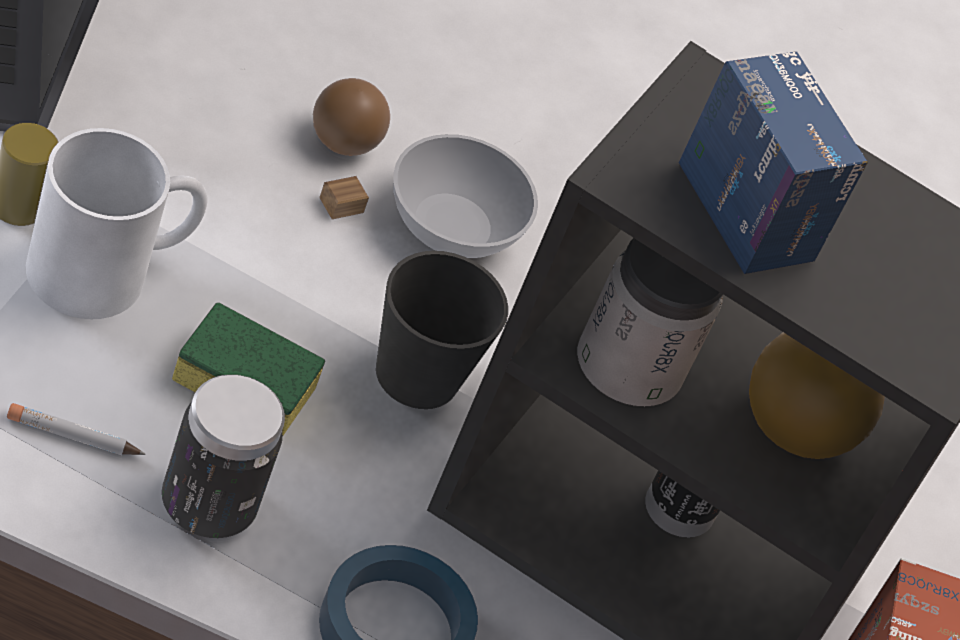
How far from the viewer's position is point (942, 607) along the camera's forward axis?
1.72 meters

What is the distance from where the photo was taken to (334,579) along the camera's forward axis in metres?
1.83

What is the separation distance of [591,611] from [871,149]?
0.55m

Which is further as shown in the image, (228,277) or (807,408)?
(228,277)

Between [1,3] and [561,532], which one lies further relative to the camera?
[1,3]

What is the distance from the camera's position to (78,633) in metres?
2.50

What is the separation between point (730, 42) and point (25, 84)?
0.58m

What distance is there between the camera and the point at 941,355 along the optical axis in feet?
5.44

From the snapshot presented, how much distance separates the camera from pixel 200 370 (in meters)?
1.91

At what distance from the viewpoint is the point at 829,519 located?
1.77 metres

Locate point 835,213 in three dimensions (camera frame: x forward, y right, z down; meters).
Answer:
(1.644, 0.204, -0.061)

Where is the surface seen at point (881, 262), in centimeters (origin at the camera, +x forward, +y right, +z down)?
(169.4, 23.8, -3.4)

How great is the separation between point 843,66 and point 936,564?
490mm

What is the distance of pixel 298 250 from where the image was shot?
6.667ft

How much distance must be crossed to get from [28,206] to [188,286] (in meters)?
0.12

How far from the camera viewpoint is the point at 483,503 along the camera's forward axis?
1914 millimetres

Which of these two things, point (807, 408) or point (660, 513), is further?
point (660, 513)

